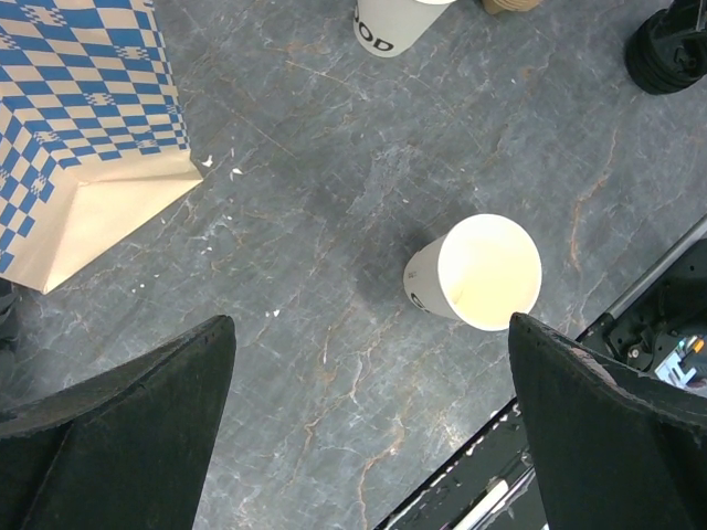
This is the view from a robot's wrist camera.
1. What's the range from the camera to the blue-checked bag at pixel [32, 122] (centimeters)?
approximately 24.6 cm
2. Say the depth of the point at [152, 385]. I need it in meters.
approximately 0.096 m
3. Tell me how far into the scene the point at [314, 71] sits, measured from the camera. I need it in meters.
approximately 0.452 m
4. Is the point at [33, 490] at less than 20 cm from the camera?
yes
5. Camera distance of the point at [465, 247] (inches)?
approximately 16.0 in
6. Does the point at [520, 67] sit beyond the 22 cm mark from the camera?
yes
